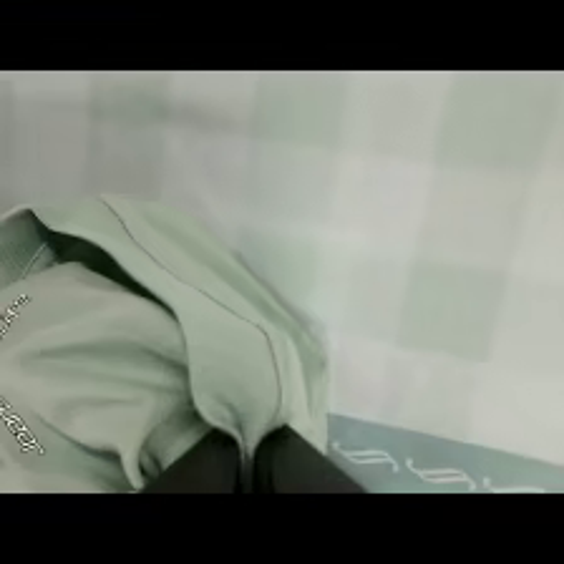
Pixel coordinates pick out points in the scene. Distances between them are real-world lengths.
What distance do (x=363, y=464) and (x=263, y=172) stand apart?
0.15 m

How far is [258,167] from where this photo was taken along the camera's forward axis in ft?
0.85

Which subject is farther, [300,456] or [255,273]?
[255,273]

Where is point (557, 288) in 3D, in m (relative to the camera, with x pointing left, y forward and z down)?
(-0.131, 0.243, -0.011)

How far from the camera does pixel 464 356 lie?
0.854 ft

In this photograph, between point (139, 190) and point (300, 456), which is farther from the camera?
point (139, 190)

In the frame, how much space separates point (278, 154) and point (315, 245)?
1.72 inches

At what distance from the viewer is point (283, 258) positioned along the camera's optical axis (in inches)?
10.58

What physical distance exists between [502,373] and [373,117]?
12.6 centimetres

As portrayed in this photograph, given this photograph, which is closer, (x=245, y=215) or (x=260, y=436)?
(x=260, y=436)

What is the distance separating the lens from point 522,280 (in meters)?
0.25

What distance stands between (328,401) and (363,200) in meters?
0.10

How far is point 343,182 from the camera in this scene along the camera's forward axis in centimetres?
25.3

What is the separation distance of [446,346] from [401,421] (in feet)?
0.14

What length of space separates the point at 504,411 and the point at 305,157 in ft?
0.48

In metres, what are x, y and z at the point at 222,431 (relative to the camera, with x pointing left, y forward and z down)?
(0.006, 0.172, 0.035)

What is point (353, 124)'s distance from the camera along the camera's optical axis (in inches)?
9.63

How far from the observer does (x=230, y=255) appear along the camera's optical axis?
0.27 m

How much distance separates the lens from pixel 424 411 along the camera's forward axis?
27.2 centimetres

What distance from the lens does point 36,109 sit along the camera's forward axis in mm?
277

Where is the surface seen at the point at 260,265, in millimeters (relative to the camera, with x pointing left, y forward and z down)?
(-8, 272, -23)
